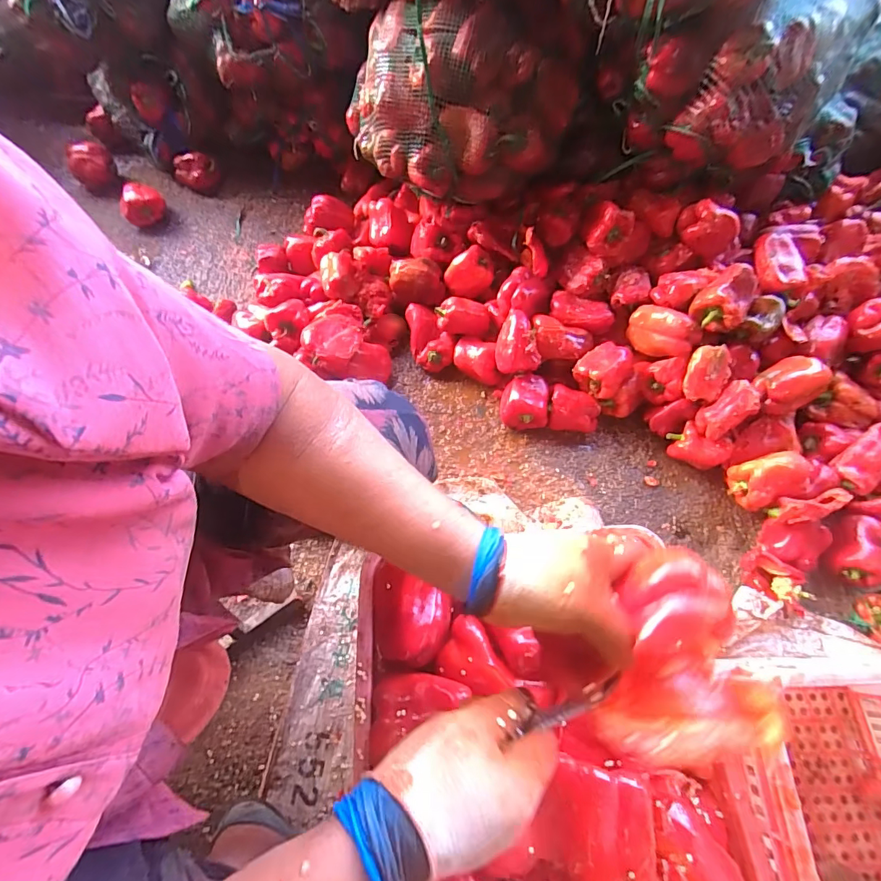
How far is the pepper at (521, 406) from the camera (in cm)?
89.2
